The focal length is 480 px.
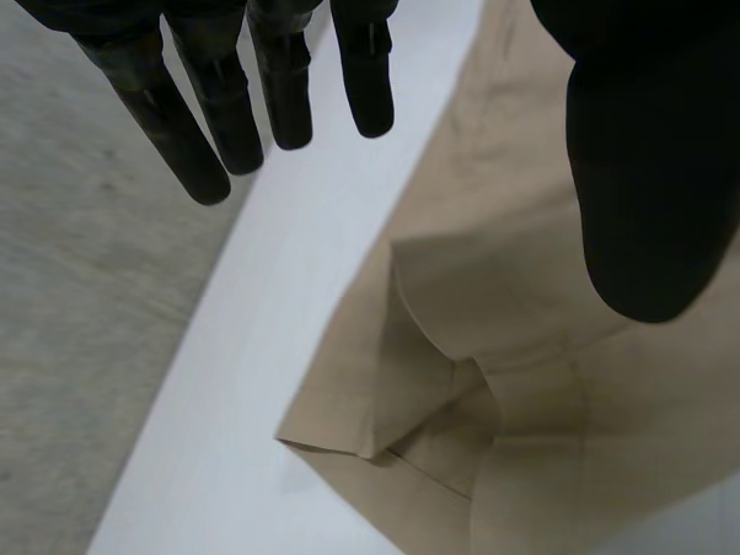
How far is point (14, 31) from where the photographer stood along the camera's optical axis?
1.709 feet

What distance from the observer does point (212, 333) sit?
551 mm

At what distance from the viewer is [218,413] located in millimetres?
462

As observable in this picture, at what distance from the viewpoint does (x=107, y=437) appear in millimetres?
528

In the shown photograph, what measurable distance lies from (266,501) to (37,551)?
0.976 feet

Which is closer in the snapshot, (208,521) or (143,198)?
(208,521)

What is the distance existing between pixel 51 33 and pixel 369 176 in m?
0.409

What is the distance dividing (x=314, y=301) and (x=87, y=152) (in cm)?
33.8

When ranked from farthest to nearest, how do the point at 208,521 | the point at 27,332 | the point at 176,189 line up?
the point at 176,189
the point at 27,332
the point at 208,521

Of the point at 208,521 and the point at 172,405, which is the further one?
the point at 172,405

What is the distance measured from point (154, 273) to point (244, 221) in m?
0.130

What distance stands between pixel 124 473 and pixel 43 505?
0.250 ft

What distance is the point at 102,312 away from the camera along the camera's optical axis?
54.0 centimetres

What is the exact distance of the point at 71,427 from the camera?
0.507 m

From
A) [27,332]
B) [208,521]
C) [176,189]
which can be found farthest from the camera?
[176,189]

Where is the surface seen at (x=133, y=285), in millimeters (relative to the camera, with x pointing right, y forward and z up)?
(-278, 566, -9)

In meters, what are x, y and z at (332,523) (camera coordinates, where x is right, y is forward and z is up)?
(-0.024, 0.309, -0.160)

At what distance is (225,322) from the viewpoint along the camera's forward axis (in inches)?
21.25

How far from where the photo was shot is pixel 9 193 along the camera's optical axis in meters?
0.497

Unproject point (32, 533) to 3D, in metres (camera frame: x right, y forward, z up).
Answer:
(-0.335, 0.474, -0.255)

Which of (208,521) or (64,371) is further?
(64,371)

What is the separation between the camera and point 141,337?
56.4 centimetres

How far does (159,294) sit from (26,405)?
6.90 inches
